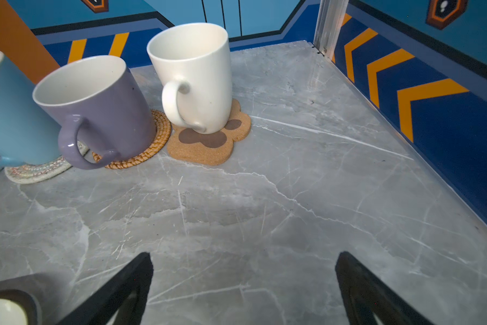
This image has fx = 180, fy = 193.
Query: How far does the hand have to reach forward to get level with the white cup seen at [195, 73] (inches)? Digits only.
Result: 4.8
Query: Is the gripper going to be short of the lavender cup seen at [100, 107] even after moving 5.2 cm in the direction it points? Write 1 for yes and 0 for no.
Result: 1
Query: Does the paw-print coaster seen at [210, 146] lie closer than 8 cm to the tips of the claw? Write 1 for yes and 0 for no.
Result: 0
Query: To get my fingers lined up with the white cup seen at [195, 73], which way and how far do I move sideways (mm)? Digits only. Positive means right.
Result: -45
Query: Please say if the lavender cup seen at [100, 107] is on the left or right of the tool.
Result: left
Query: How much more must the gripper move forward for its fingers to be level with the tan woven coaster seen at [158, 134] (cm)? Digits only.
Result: 18.5
